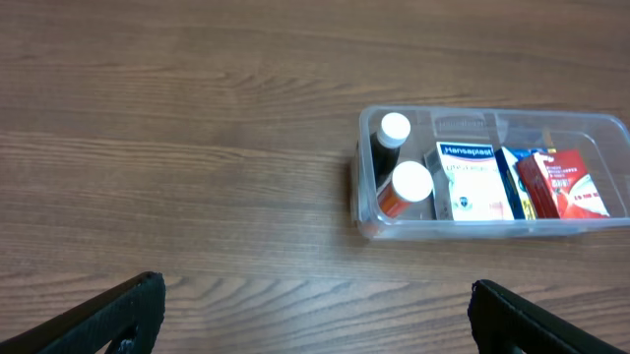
Question: Which one is closer up, the red box at pixel <561, 185> or the bottles at pixel <411, 182>? Reply in plain English.
Answer: The bottles are closer to the camera.

Question: Estimate how far the surface at <212, 79> lies from the bottles at pixel <411, 182> in the physical scene. A rough figure will do. Reply in plain English.
Answer: My estimate is 325 mm.

Question: Can you measure the surface at <112, 321> to the blue box at pixel <512, 182>? A rough figure will do. Reply in plain English.
Answer: Straight line: 439 mm.

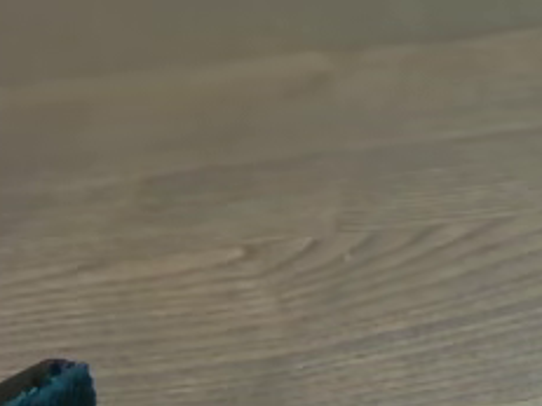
Question: Which one is closer up, the surface at <285, 367> or the surface at <41, 149>? Reply in plain English.
Answer: The surface at <285, 367> is closer to the camera.

Question: Estimate how far the surface at <92, 120> lies from the surface at <148, 109> in the physical scene. A rough figure will do. Reply in plain English.
Answer: My estimate is 39 mm.

Question: Can you measure the surface at <322, 31> to the surface at <41, 149>? A rough figure will do. Reply in plain English.
Answer: Straight line: 217 mm.

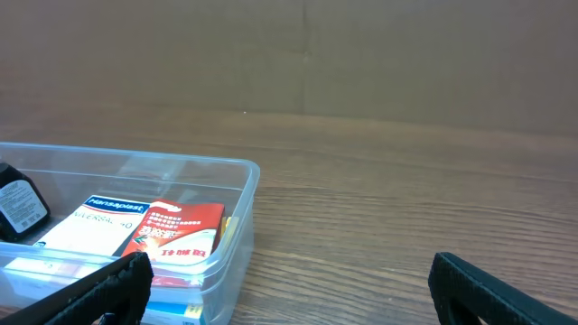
Question: Which one is closer up, the surface at <481, 97> or the red box at pixel <173, 231>? Reply in plain English.
Answer: The red box at pixel <173, 231> is closer to the camera.

Question: Estimate how far the surface at <75, 309> lies from the red box at pixel <173, 231> in the physical scene. A rough figure will do. Reply in plain English.
Answer: My estimate is 198 mm.

Question: Can you measure the surface at <149, 195> to the surface at <523, 141>? A rough figure will do. Reply in plain English.
Answer: Straight line: 610 mm.

